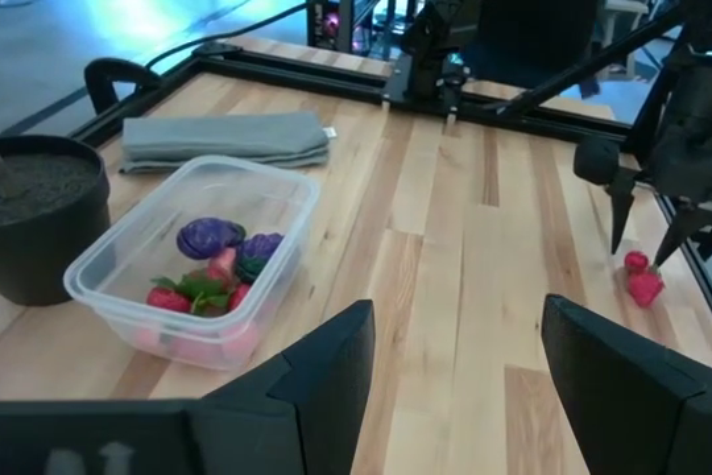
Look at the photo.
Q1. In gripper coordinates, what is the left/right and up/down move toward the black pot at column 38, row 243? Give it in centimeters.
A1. Left by 27.8 centimeters, then down by 4.8 centimeters.

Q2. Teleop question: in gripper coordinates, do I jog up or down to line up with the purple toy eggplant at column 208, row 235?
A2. Down.

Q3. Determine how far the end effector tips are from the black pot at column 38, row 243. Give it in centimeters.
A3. About 33.5 centimeters.

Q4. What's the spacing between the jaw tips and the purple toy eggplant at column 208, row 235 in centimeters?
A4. About 31.6 centimeters.

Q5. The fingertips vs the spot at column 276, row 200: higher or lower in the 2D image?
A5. Lower.

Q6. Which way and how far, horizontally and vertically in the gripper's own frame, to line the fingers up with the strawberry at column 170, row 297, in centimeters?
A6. Left by 20.4 centimeters, then down by 9.9 centimeters.

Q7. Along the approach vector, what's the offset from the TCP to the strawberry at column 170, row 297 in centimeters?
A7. About 20.0 centimeters.

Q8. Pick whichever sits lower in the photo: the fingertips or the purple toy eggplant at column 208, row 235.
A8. The fingertips.

